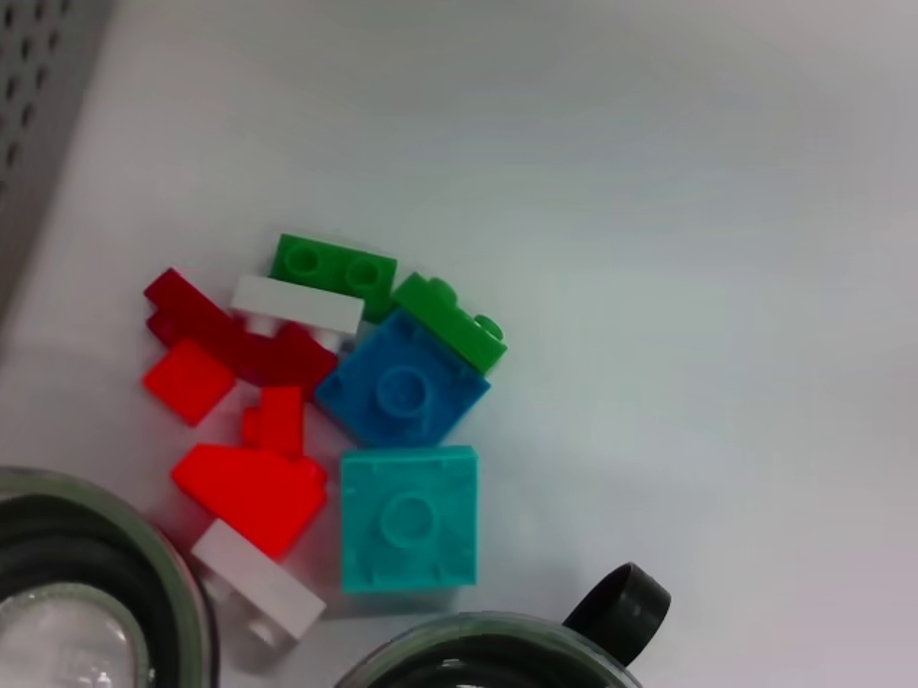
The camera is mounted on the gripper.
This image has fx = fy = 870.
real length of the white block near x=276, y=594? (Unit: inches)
About 1.2 in.
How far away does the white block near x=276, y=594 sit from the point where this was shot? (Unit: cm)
About 19.5 cm.
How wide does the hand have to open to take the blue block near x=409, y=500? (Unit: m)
About 0.031 m.
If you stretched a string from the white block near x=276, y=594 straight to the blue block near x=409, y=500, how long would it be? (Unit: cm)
About 3.6 cm.
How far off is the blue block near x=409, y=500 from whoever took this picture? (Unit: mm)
About 202 mm.
